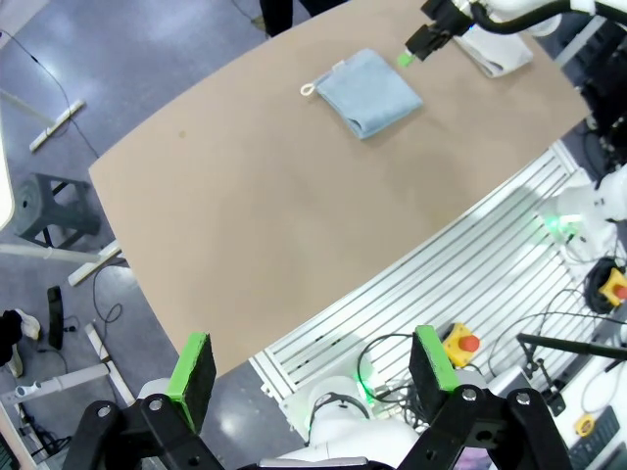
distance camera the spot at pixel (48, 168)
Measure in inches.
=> 68.9 inches or so.
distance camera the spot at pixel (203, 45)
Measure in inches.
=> 69.6 inches or so.
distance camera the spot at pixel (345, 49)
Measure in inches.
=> 29.8 inches or so.
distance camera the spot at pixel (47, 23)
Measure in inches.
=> 75.9 inches or so.
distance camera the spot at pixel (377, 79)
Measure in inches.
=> 29.2 inches or so.
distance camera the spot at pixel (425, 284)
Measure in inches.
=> 32.2 inches or so.
